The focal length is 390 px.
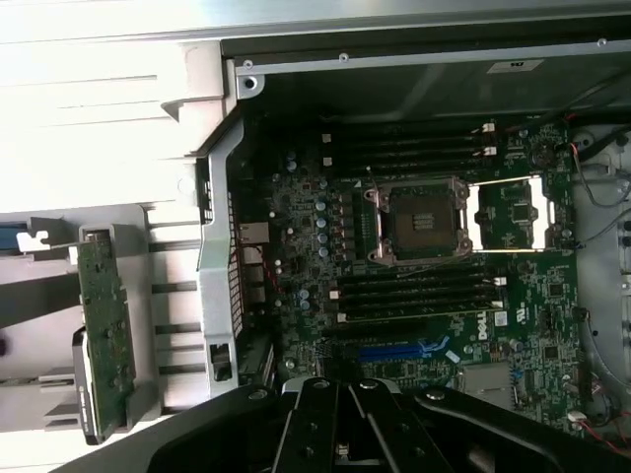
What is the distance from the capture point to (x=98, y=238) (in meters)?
0.314

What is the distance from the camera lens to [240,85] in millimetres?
203

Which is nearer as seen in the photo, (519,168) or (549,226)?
(549,226)

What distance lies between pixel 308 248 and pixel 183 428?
27.2 centimetres

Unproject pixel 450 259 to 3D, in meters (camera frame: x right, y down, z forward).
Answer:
(0.124, 0.017, 0.355)

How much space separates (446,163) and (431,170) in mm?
15

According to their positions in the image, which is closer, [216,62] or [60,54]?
[216,62]

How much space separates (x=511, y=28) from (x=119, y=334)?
355 millimetres

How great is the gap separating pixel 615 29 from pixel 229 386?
0.280m

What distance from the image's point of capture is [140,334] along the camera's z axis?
0.366 metres

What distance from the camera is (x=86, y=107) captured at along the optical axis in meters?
0.364

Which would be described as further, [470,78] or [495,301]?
[495,301]

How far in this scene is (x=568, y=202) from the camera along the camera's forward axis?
0.358 metres

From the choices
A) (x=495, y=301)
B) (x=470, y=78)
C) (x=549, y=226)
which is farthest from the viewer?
(x=495, y=301)

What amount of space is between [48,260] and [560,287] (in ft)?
1.575

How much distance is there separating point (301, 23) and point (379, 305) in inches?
10.72

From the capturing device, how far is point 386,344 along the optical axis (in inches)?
13.98

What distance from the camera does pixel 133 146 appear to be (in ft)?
1.199

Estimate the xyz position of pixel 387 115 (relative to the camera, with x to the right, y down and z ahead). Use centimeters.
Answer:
(6.5, -11.1, 34.2)

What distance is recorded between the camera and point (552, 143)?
35.6 cm

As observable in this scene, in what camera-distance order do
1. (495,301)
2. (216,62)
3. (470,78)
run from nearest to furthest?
1. (216,62)
2. (470,78)
3. (495,301)

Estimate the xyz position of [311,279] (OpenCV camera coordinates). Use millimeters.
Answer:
(-3, 35, 354)

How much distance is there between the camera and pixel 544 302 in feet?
1.180
